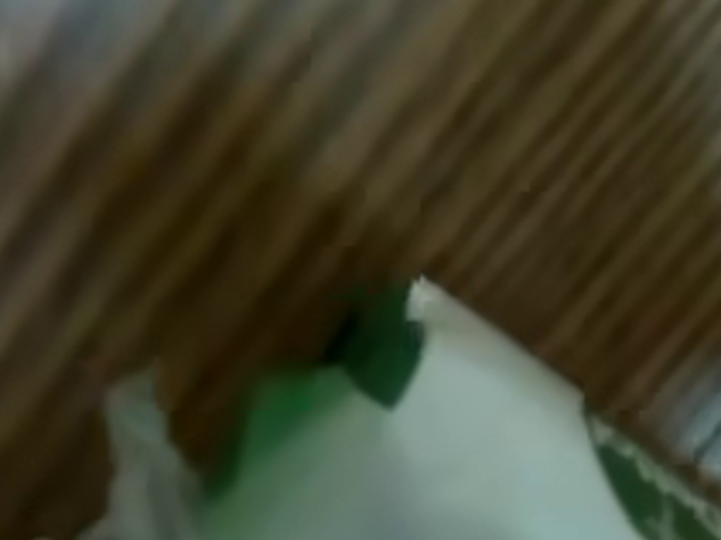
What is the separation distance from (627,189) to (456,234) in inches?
0.60

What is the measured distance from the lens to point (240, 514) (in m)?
0.078

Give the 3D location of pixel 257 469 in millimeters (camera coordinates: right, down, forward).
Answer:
(-7, 14, 79)

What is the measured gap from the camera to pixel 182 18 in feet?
0.297

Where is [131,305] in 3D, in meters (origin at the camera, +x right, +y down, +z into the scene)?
(-0.019, 0.003, 0.096)

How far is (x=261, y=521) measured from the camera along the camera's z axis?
7.7 centimetres

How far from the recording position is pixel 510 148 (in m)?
0.093

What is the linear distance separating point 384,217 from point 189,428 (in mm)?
25

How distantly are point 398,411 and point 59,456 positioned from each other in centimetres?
3.7

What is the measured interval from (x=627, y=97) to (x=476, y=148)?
0.044 feet

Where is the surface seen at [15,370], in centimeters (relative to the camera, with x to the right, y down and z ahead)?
(-2.8, 0.9, 9.7)

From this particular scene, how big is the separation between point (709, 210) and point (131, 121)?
4.9 cm

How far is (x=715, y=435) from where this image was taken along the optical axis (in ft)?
0.329

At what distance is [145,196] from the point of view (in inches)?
3.70

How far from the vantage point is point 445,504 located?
0.244ft

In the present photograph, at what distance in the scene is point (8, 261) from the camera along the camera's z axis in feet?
0.312

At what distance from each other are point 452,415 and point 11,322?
0.040 m

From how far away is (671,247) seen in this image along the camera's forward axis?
0.096m
